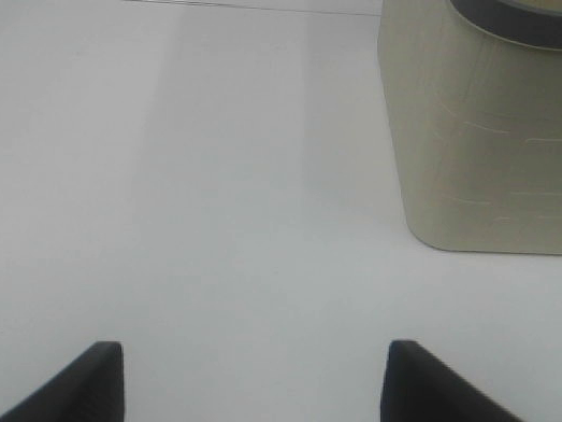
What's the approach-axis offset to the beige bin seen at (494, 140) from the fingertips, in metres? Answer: About 0.235 m
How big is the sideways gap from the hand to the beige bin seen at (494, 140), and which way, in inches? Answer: Right: 6.2 in
